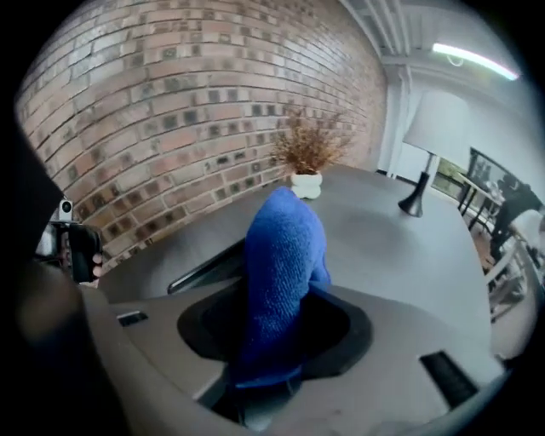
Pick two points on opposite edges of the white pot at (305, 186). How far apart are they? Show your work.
True size ≈ 8.5 cm
Edges: (292, 186), (319, 185)
Apparent size = √((319 − 292)² + (186 − 185)²) = 27 px
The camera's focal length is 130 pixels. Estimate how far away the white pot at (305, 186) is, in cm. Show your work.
Distance = focal length × true size ÷ apparent size = 130 × 8.5 ÷ 27 = 40.9 cm
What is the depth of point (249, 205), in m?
0.42
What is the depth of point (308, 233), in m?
0.10
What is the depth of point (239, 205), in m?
0.42
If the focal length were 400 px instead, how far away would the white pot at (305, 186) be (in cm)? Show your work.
Distance = focal length × true size ÷ apparent size = 400 × 8.5 ÷ 27 = 125.9 cm
